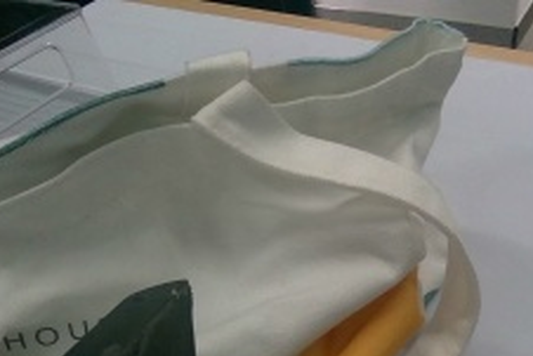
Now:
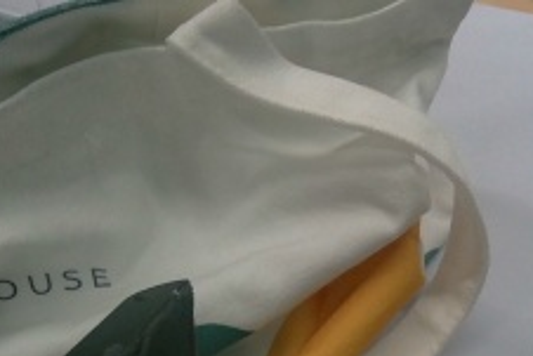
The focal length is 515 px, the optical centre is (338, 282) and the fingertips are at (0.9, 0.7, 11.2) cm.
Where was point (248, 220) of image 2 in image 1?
[263, 270]
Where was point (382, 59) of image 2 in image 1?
[380, 122]
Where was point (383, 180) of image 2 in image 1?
[381, 233]
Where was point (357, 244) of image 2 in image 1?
[360, 290]
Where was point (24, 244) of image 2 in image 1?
[67, 296]
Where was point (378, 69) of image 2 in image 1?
[377, 130]
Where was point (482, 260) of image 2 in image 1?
[474, 300]
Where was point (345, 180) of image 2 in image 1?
[347, 234]
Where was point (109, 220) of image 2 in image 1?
[139, 273]
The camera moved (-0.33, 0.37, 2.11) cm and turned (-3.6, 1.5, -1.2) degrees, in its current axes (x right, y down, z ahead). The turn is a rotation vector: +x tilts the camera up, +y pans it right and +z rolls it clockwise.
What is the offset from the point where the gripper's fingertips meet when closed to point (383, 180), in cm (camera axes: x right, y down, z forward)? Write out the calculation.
Same point in image 1: (381, 233)
Lens distortion: small
Without the rotation = (381, 233) rotated by (3.6, -1.5, 1.2) degrees = (369, 201)
Parallax in y = 201 - 180 = 21 px
Pixels from centre = 201 - 282 = -81 px
Depth = (focal length * move down - pixels from centre * move ahead) / parallax = (515 * 0.37 - (-81) * 2.11) / 21 = (190.55 - (-170.91)) / 21 = 361.46 / 21 = 17.2 cm
Right of the camera = (x - centre x) * depth / focal length = (383 - 338) * 17.2 / 515 = 1.5 cm
Down from the camera = (y - centre y) * depth / focal length = (180 - 282) * 17.2 / 515 = -3.4 cm
From the fingertips = (right, down, depth) - fingertips = (1.5, -3.4, 17.2) - (0.9, 0.7, 11.2) = (0.6, -4.1, 6.0) cm
Between the fingers? no
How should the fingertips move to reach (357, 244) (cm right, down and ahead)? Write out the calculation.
Same point in image 1: (360, 290)
Lens distortion: small
Without the rotation = (360, 290) rotated by (3.6, -1.5, 1.2) degrees = (347, 258)
Parallax in y = 258 - 244 = 14 px
Pixels from centre = 258 - 282 = -24 px
Depth = (focal length * move down - pixels from centre * move ahead) / parallax = (515 * 0.37 - (-24) * 2.11) / 14 = (190.55 - (-50.64)) / 14 = 241.19 / 14 = 17.2 cm
Right of the camera = (x - centre x) * depth / focal length = (357 - 338) * 17.2 / 515 = 0.6 cm
Down from the camera = (y - centre y) * depth / focal length = (244 - 282) * 17.2 / 515 = -1.3 cm
From the fingertips = (right, down, depth) - fingertips = (0.6, -1.3, 17.2) - (0.9, 0.7, 11.2) = (-0.3, -2.0, 6.0) cm
Between the fingers? no
